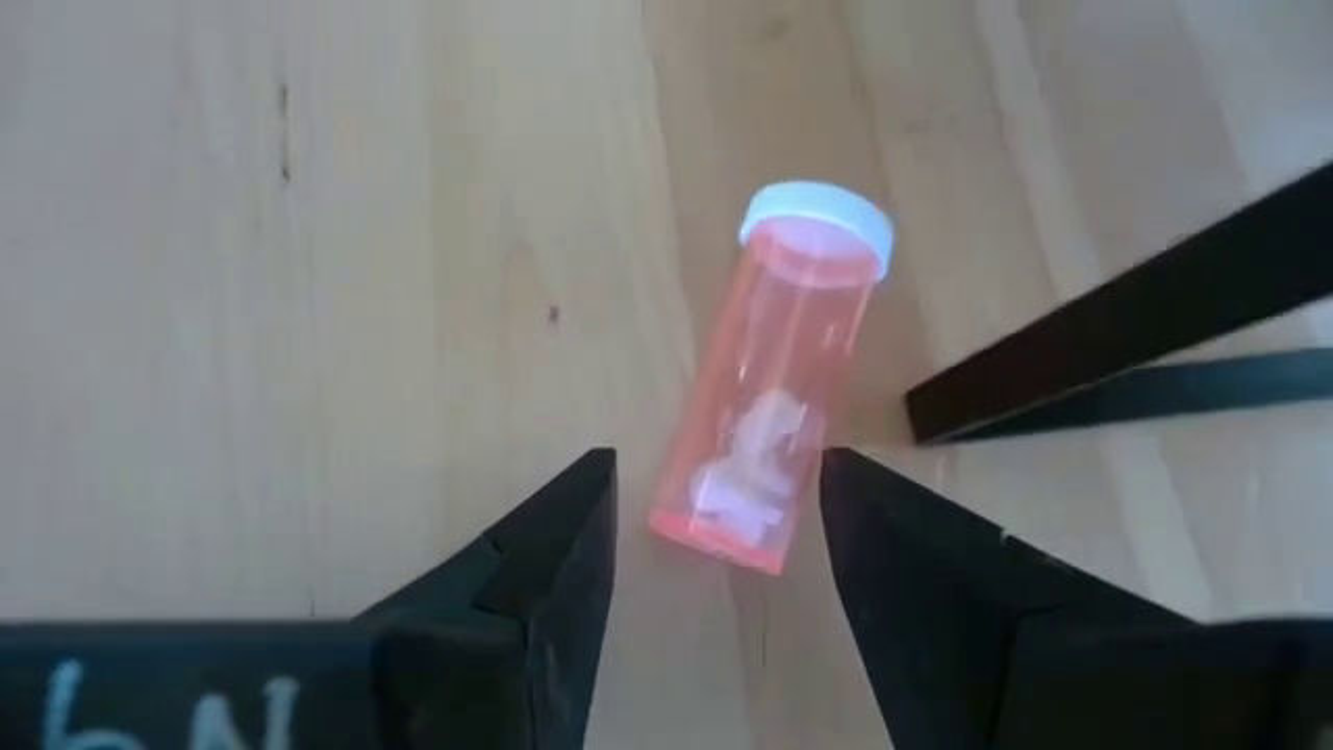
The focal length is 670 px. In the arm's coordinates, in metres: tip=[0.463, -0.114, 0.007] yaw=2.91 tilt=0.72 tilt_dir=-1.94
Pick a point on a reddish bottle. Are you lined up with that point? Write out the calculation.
Reddish bottle: at (761, 386)
Going straight down, the gripper lands at: (728, 481)
Error right in the image ≈ 0.005 m
Error up in the image ≈ 0.015 m
Image right, in the arm's axes = (cos(yaw), sin(yaw)) = (cos(2.91), sin(2.91)) = (-0.973, 0.230)
Image up, in the arm's axes = (-sin(yaw), cos(yaw)) = (-0.230, -0.973)
Move = error right * image right + error up * image up = 0.005 * (-0.973, 0.230) + 0.015 * (-0.230, -0.973) = (-0.008, -0.013) m
Goal = tip + move = (0.463, -0.114) + (-0.008, -0.013) = (0.455, -0.127) m
Distance to move = sqrt((-0.008)^2 + (-0.013)^2) = 0.015 m
Lined up (within 0.02 m)? 0.015 < 0.02, so yes
